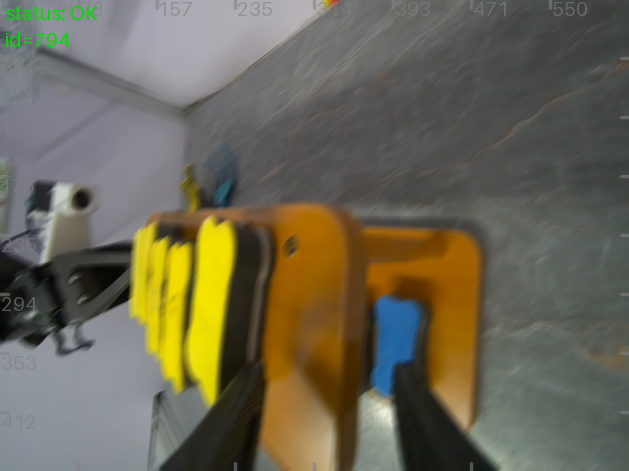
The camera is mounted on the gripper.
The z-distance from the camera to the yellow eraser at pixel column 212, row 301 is 0.113 m.
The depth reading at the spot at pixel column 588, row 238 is 0.143 m.
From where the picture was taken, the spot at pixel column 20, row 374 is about 0.576 m away.
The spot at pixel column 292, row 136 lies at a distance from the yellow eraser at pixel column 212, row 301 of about 0.287 m.
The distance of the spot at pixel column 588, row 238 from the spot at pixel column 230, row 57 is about 0.530 m.
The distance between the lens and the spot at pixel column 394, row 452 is 0.223 m.
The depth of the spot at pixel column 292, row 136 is 0.357 m.
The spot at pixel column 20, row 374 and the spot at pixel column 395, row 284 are 0.794 m apart.
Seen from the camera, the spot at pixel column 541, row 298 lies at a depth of 0.157 m.
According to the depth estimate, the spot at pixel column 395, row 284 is 0.216 m from the camera.
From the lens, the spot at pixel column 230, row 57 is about 0.465 m away.
